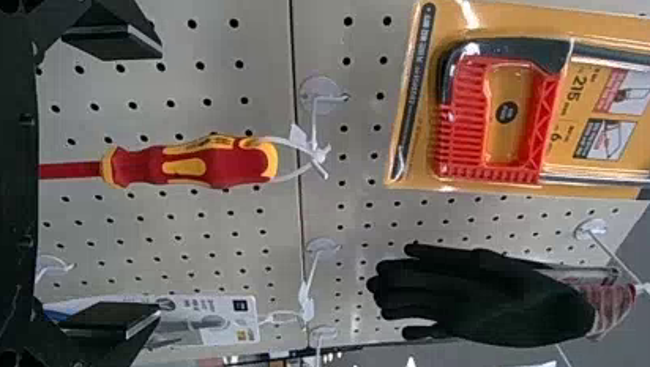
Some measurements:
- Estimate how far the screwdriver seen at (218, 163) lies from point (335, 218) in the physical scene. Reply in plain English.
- Around 0.187 m.
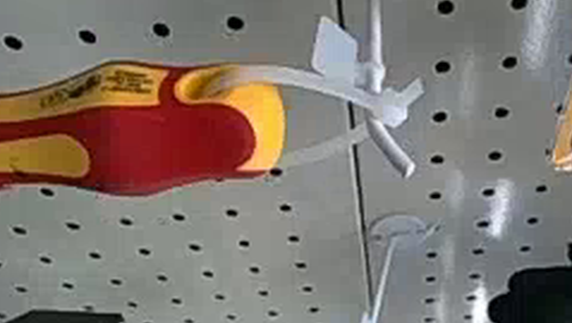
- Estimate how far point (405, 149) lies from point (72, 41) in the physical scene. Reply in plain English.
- Around 0.153 m.
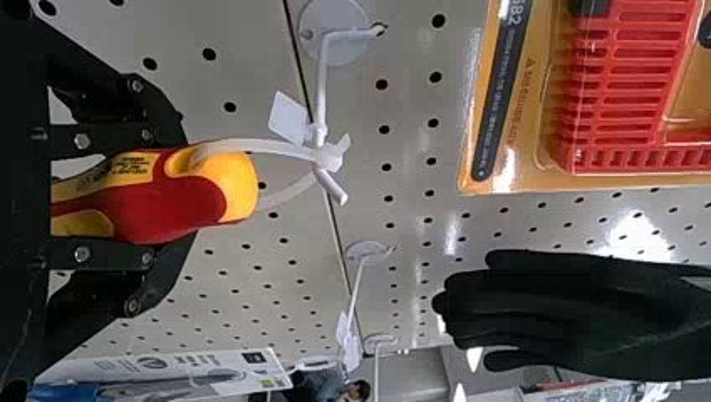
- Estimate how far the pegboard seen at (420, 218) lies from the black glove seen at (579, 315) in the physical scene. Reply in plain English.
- Around 0.119 m.
